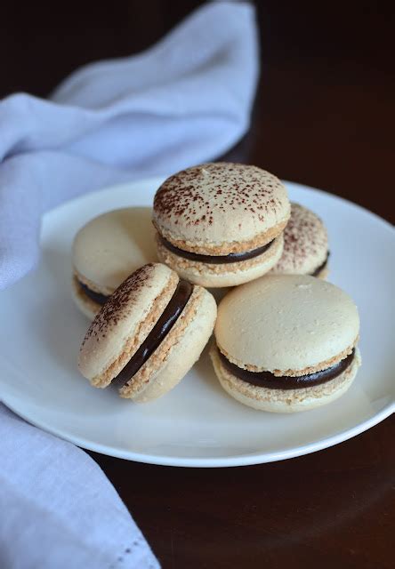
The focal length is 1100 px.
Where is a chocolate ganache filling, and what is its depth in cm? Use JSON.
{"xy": [287, 380], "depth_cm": 33.6}
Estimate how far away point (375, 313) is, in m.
0.385
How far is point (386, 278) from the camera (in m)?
0.403
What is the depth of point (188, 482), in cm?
32.5
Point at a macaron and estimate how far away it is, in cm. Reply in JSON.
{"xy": [286, 342], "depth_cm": 33.4}
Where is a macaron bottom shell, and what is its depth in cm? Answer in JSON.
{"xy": [283, 396], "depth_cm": 33.8}
